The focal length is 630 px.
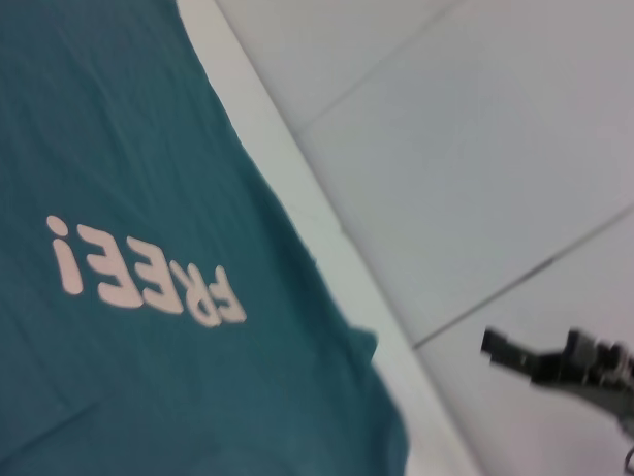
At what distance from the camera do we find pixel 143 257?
39.0 centimetres

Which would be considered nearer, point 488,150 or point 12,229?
point 12,229

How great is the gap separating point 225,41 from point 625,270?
0.640 m

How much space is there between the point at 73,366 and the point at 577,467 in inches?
26.64

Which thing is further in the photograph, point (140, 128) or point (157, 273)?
point (140, 128)

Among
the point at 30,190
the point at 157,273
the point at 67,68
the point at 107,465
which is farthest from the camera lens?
the point at 67,68

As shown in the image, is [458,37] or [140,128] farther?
[458,37]

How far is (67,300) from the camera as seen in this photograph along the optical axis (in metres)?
0.306

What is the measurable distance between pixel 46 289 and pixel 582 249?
68.7 cm

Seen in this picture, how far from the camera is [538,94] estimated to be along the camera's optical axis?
86.2 cm

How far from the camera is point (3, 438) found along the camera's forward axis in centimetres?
22.9

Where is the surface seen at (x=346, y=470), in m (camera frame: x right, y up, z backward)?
(0.021, -0.169, -0.458)

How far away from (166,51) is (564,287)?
55.5cm

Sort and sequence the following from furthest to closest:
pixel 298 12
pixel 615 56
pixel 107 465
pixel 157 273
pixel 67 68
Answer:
pixel 298 12, pixel 615 56, pixel 67 68, pixel 157 273, pixel 107 465

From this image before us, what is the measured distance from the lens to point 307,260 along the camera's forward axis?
61.4cm

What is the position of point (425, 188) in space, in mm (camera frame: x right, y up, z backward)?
(155, 71, -901)

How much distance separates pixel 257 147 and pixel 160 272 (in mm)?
401

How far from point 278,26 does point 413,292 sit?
487mm

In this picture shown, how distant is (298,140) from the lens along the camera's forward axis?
3.238ft

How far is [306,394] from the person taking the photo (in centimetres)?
47.6

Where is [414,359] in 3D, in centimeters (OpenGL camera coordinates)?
(13.0, -16.2, -83.8)

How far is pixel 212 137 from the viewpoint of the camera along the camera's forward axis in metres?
0.632

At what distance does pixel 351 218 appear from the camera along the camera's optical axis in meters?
0.935
